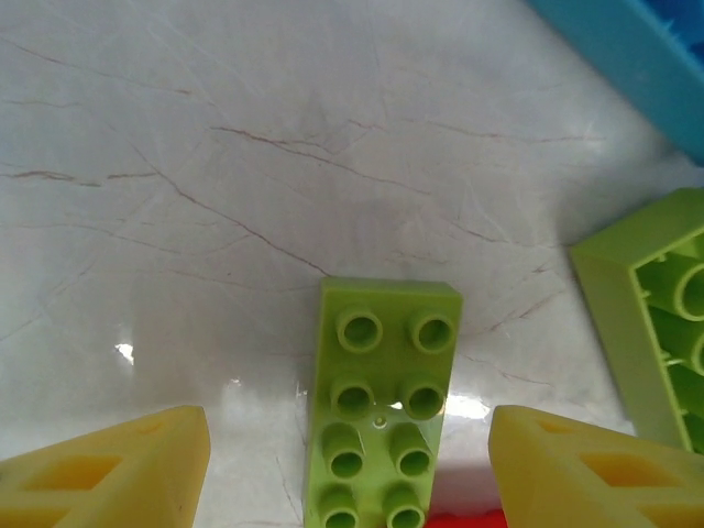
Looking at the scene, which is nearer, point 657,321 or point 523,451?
point 523,451

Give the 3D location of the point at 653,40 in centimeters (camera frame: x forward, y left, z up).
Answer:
(7.7, -5.6, 4.1)

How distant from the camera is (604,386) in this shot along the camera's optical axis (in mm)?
119

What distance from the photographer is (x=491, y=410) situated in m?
0.116

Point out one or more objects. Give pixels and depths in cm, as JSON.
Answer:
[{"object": "marbled bench", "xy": [220, 165], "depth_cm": 9.1}, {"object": "lime green studded plastic brick", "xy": [385, 418], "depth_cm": 10.0}]

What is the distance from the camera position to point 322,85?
0.296 feet

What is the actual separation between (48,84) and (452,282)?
3.74 inches

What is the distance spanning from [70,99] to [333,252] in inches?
2.41

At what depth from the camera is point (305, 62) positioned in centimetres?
8.9

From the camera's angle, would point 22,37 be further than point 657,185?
No

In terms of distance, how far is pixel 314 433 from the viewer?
0.328 ft

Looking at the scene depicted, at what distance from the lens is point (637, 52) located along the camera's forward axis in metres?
0.083

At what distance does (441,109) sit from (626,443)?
73mm

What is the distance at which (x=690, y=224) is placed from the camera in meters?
0.087

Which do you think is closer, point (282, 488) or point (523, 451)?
point (523, 451)

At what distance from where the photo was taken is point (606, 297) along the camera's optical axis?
98mm

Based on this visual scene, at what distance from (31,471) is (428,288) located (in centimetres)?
7.9

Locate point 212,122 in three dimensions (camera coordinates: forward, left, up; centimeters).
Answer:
(8.9, 2.7, 2.9)
